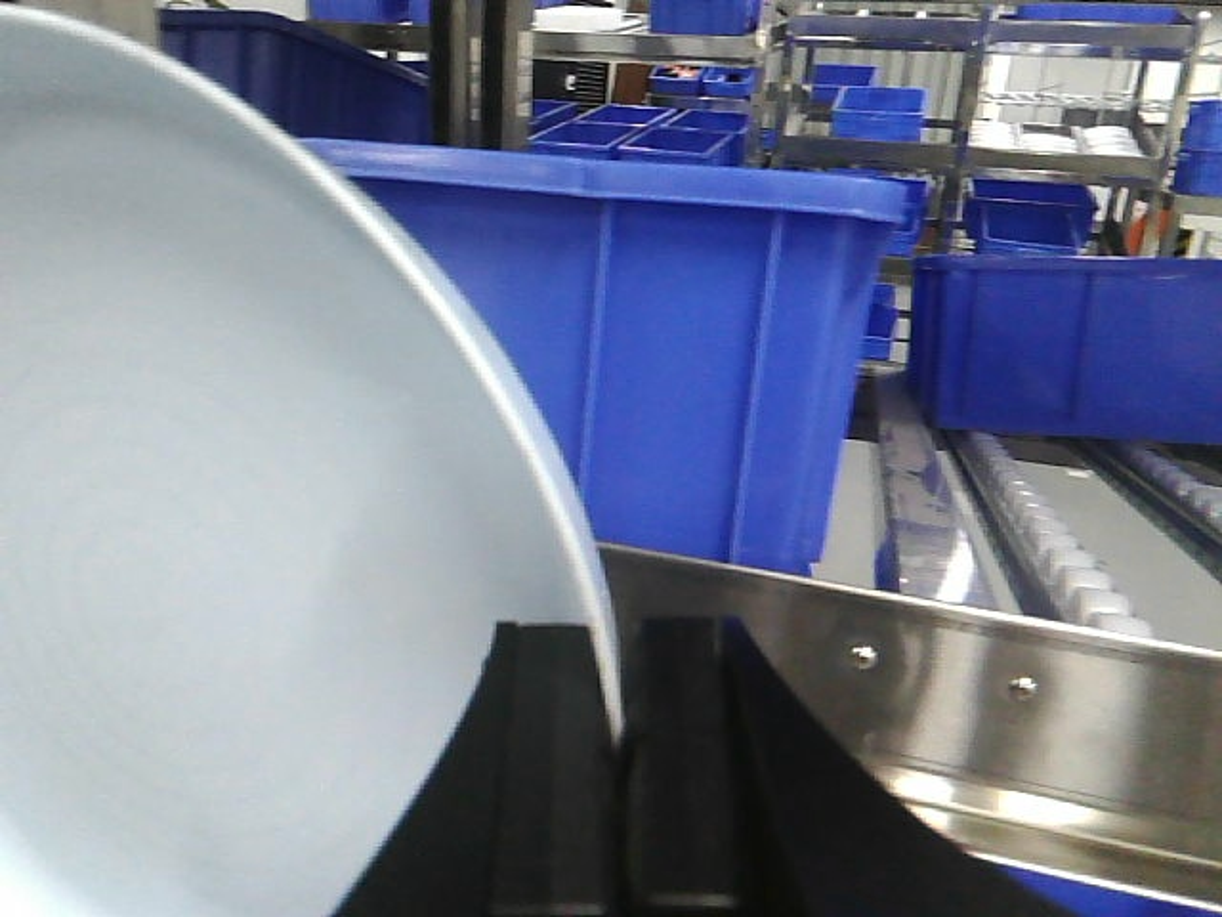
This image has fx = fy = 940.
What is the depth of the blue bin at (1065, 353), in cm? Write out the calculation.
Actual size ~ 17.0 cm
Edges: (1065, 435), (1066, 259)
Size in pixels = sqrt((1066 - 1065)**2 + (435 - 259)**2) = 176 px
Distance = focal length * actual size / size in pixels = 940 * 17.0 / 176 = 90.8 cm
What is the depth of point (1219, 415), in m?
0.85
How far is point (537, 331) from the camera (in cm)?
37.9
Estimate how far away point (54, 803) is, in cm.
15.9
